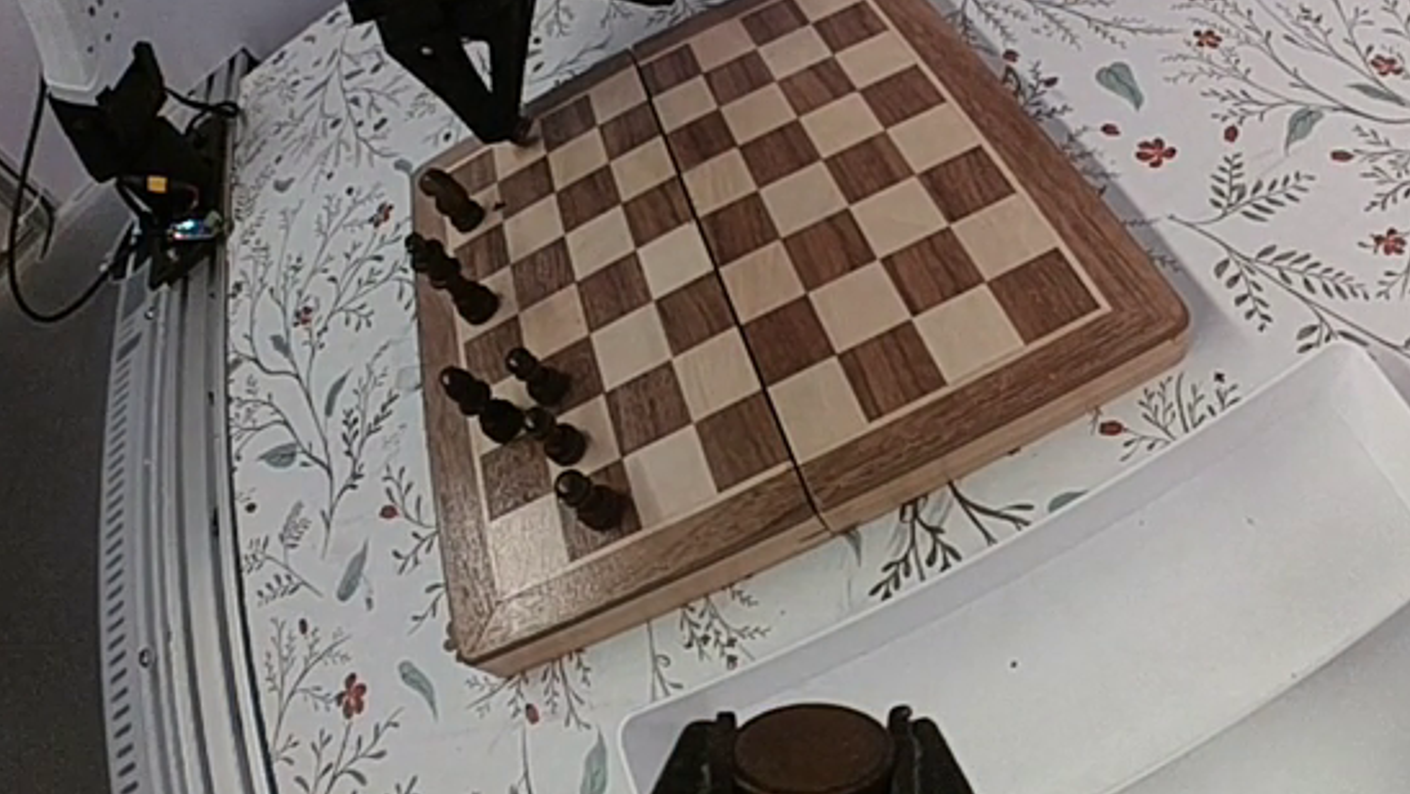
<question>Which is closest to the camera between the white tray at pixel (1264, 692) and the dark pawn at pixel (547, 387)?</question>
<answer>the white tray</answer>
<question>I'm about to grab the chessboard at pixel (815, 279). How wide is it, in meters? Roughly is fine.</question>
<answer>approx. 0.28 m</answer>
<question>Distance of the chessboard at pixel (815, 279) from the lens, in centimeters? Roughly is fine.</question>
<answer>approx. 33 cm</answer>
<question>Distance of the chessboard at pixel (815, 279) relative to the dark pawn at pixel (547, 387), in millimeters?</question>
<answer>approx. 112 mm</answer>
